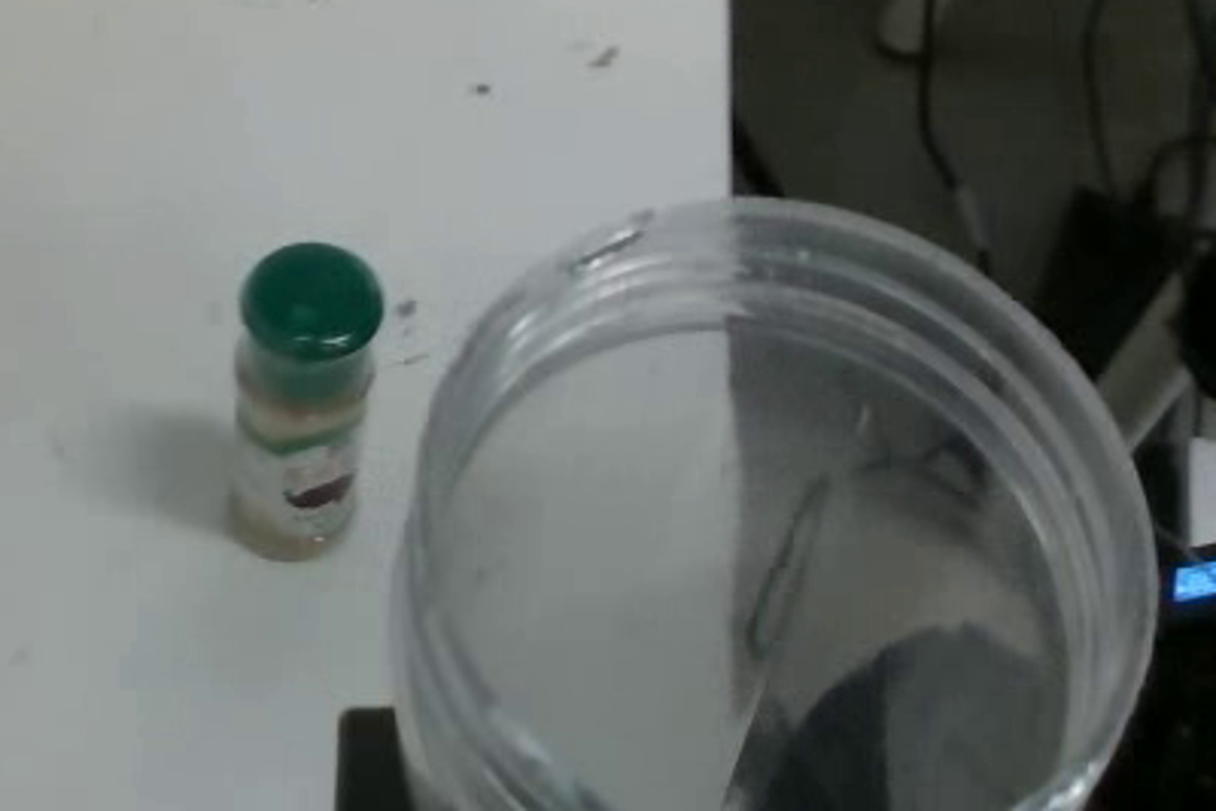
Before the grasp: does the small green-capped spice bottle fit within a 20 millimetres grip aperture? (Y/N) N
